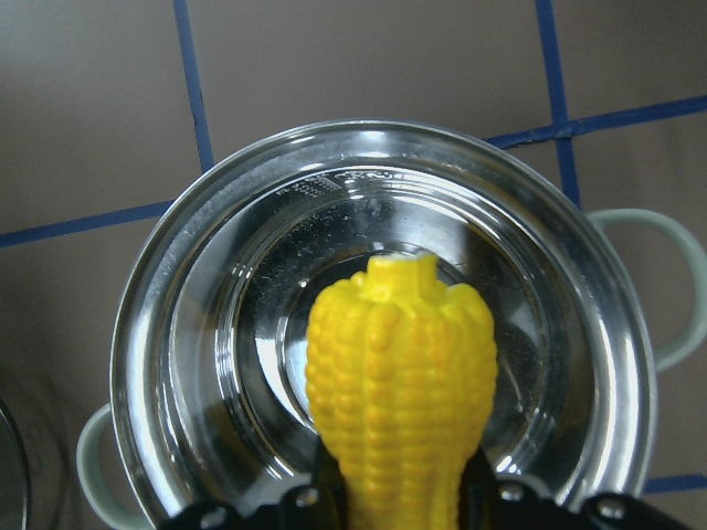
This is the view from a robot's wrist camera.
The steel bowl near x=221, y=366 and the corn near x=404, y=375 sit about 21.2 cm from each other.
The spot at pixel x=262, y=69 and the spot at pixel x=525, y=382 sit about 27.1 cm from each other.
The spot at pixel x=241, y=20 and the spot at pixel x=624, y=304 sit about 31.1 cm from each other.
